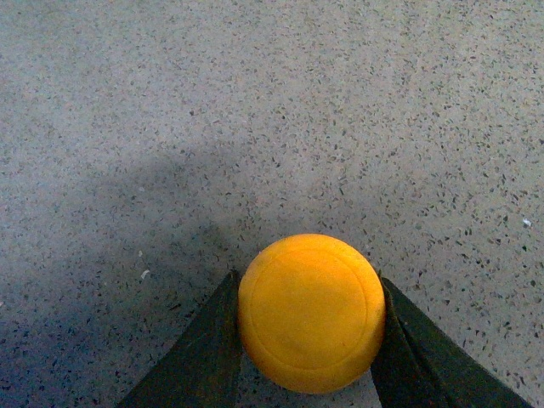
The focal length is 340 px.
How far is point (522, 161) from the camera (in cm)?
16.2
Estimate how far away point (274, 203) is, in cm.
16.7
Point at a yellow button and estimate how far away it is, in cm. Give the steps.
Location: (312, 302)
Opposite edges: (239, 311), (384, 315)
Size in pixels = √((384 - 239)² + (315 - 311)²) = 145 px
Real size ≈ 3.5 cm
Depth = focal length · real size / size in pixels = 340 · 3.5 / 145 = 8.2 cm
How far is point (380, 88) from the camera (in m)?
0.195
